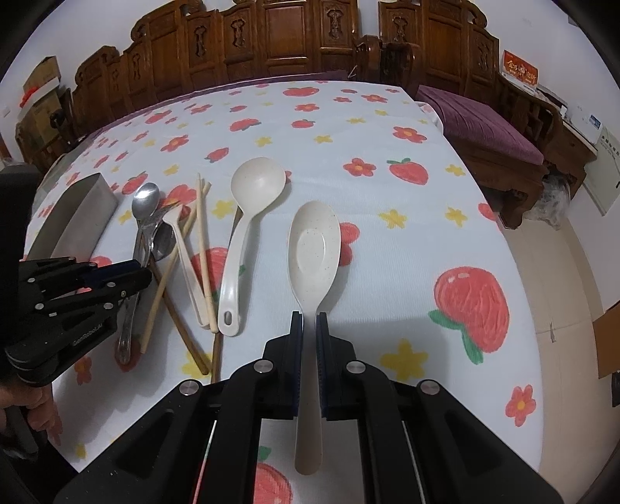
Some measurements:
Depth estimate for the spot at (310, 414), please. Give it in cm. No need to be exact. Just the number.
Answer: 10
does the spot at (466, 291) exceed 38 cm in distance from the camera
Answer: no
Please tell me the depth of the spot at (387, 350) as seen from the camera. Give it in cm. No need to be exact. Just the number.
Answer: 15
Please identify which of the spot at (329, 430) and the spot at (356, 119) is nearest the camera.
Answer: spot at (329, 430)
